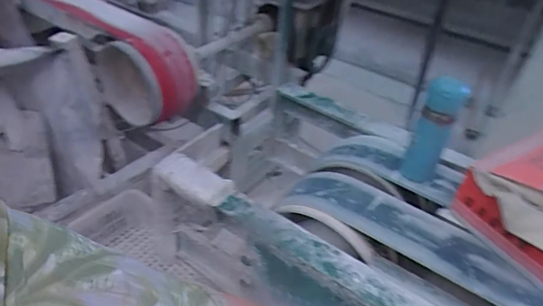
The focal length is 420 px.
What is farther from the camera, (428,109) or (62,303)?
(428,109)

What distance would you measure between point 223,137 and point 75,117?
1.632 feet

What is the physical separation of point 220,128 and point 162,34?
41.3 centimetres

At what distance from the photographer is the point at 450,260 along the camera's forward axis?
0.71m

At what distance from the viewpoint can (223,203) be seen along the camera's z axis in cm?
78.4

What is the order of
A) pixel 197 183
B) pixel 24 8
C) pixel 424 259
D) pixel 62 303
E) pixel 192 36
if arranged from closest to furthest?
pixel 62 303, pixel 424 259, pixel 197 183, pixel 24 8, pixel 192 36

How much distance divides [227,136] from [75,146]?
51.7cm

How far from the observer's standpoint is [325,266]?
70.7cm

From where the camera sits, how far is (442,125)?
79.4cm

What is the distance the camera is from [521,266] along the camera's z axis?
68.1 cm

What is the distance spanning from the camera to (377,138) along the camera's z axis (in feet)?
3.13

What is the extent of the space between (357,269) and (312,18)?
125.3 cm

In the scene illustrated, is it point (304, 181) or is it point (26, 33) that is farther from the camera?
point (26, 33)

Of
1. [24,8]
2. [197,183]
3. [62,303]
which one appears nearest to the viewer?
[62,303]

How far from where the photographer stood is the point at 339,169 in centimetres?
89.4

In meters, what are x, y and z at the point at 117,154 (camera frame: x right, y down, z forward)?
(-0.550, 0.004, 1.480)

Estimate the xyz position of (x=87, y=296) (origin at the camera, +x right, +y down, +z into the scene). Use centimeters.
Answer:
(-7.6, 5.9, 17.0)

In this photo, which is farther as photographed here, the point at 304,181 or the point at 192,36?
the point at 192,36

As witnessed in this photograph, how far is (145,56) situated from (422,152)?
0.80 m

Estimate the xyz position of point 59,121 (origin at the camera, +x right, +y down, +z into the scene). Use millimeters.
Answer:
(-686, -101, 1335)

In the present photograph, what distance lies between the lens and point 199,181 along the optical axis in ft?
2.69

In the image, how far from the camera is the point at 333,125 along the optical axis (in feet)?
3.78

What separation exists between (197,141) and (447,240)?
39.52 inches
